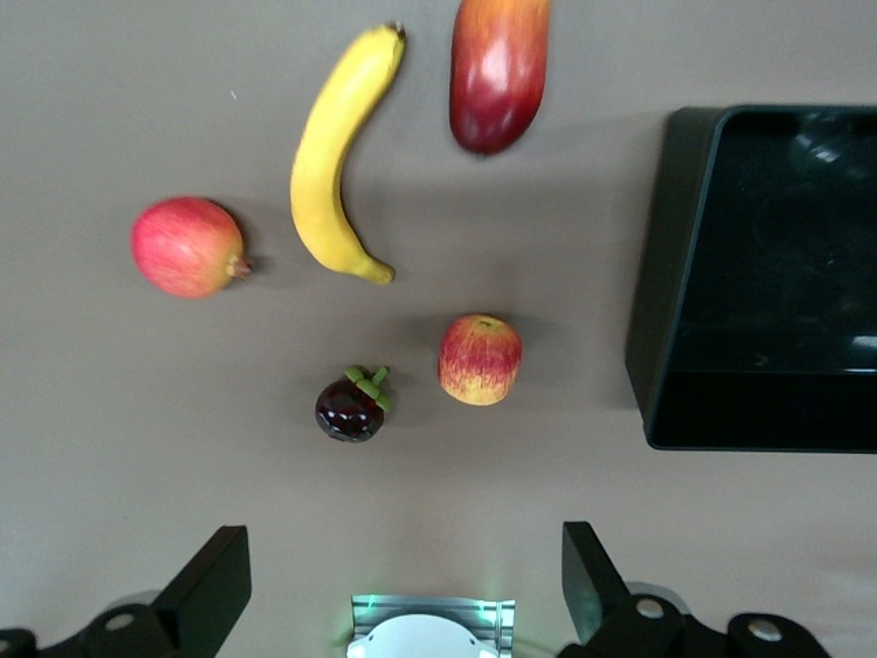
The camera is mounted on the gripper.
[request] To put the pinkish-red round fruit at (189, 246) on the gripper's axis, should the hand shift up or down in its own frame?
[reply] up
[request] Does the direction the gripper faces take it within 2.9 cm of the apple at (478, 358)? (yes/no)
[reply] no
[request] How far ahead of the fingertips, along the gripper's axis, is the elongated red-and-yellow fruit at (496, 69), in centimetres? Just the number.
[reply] 18.9
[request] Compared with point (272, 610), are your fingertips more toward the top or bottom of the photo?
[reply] top
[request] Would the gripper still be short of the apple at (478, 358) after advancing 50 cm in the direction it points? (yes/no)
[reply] no
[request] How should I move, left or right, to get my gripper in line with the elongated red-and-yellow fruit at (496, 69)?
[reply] right
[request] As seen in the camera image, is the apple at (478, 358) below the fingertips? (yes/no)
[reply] no
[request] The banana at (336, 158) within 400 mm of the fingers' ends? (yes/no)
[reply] yes
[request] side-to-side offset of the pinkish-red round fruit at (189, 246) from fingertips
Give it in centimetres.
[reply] left by 17.4
